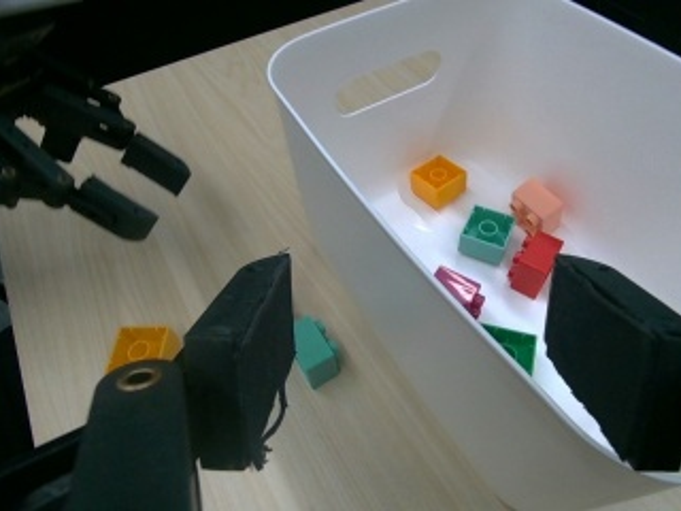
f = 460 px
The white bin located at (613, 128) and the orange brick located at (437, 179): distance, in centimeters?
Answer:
A string stretched from the white bin located at (613, 128) to the orange brick located at (437, 179) would measure 12.5 cm.
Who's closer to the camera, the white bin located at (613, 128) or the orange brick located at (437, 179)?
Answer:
For the white bin located at (613, 128) versus the orange brick located at (437, 179), closer to the camera is the white bin.
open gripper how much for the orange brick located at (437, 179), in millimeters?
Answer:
The orange brick located at (437, 179) has a width of 39 mm.
